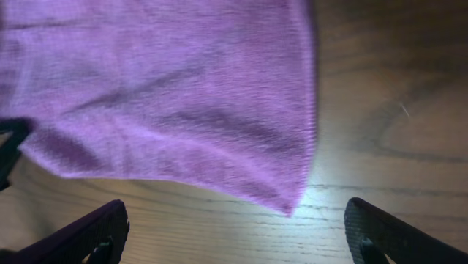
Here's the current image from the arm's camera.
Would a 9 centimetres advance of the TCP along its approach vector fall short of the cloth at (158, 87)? yes
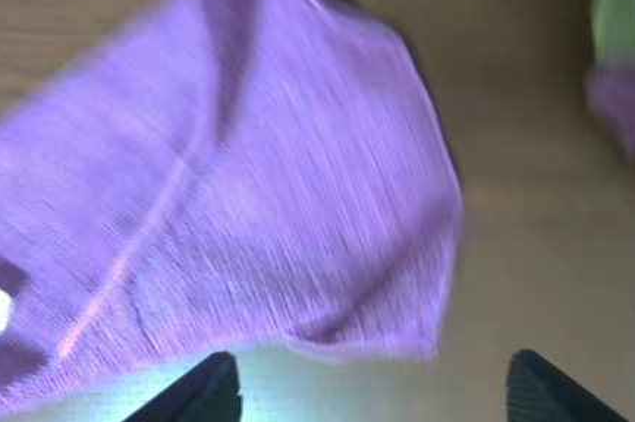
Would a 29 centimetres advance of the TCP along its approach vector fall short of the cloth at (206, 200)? no
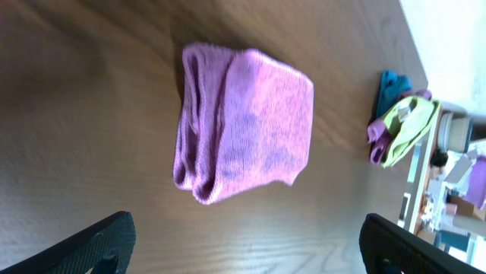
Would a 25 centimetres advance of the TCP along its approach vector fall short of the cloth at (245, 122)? no
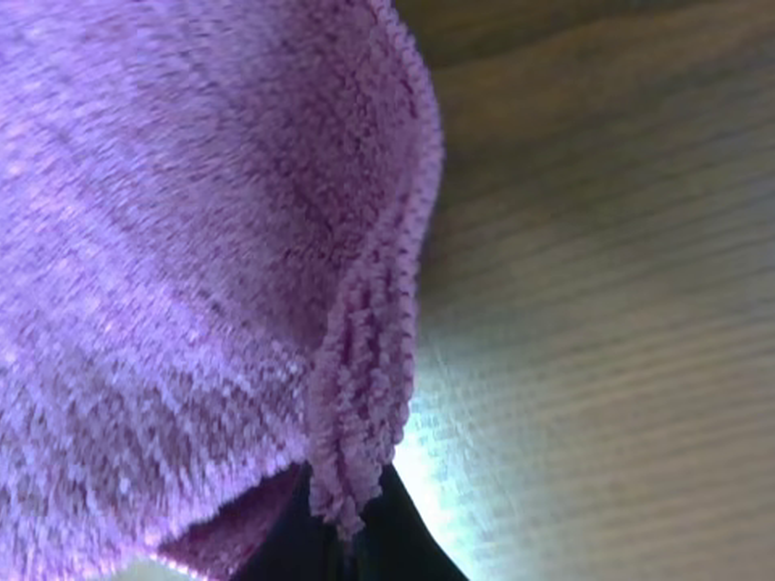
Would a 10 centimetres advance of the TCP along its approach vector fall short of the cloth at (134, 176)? no
